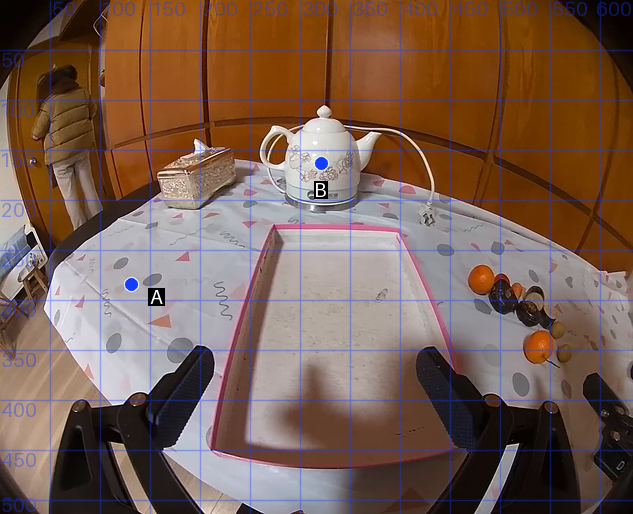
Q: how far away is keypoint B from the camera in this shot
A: 384 mm
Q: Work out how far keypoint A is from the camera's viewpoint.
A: 276 mm
